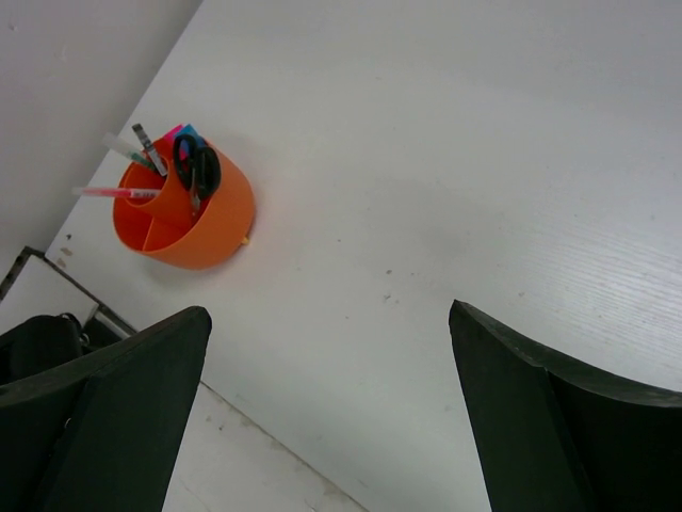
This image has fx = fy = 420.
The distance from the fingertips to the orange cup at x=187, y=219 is 36.8 cm.
